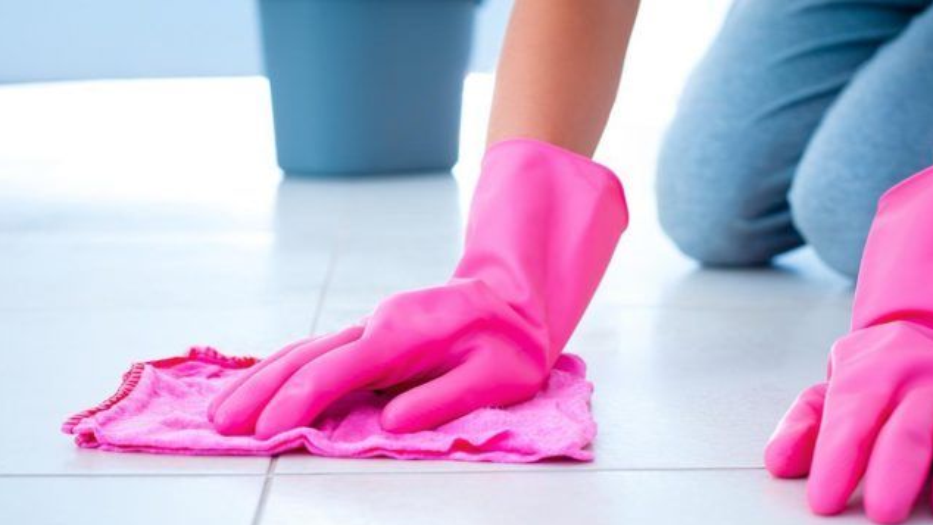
What depth does the camera see the pink rubber glove near (459, 316) at?
a: 98.0 inches b: 65.1 inches c: 43.2 inches
c
Say whether the pink cleaning cloth near (340, 431) is located less than 60 inches from the camera that shot this.
a: Yes b: No
a
How far into the scene is the spot at pixel (871, 290), counting from the camera?
a: 93.0 inches b: 201.8 inches c: 42.8 inches d: 438.0 inches
c
